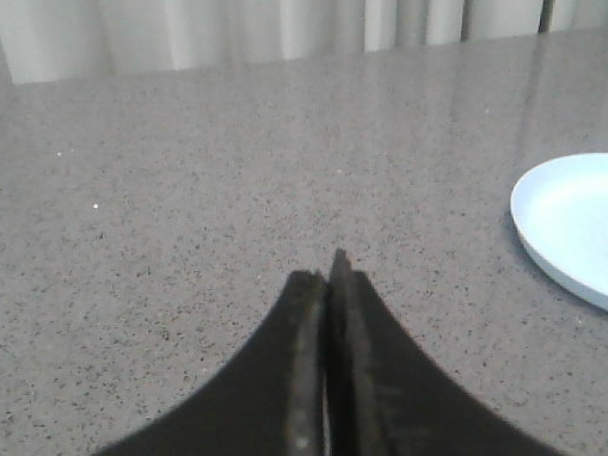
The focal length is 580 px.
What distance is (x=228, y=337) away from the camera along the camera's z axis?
1.175 feet

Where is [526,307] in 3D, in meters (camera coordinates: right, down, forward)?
(0.138, 0.049, 0.365)

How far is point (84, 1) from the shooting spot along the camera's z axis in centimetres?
66.1

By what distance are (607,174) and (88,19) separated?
570 mm

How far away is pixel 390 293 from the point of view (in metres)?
0.381

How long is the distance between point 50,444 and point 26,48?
19.90 inches

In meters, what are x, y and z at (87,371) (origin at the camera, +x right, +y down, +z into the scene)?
(-0.120, 0.080, 0.343)

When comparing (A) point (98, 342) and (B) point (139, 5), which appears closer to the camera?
(A) point (98, 342)

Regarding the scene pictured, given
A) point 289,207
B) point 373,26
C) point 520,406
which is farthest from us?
point 373,26

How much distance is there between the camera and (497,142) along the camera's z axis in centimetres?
53.6

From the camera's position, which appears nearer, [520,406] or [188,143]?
[520,406]

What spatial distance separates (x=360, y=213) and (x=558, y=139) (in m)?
0.224

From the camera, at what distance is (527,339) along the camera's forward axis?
1.129 ft

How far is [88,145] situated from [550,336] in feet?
1.424

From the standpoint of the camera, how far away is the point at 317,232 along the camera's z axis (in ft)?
1.433

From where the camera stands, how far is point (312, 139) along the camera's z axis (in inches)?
21.92

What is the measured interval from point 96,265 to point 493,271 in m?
0.272

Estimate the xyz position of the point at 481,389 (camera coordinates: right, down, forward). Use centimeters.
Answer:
(9.5, 8.6, 31.9)

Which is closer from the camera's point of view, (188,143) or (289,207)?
(289,207)

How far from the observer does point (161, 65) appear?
71.0cm

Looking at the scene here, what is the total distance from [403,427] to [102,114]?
1.999 feet

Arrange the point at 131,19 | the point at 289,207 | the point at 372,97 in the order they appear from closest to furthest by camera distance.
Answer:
the point at 289,207, the point at 372,97, the point at 131,19

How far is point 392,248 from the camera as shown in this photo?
417 mm
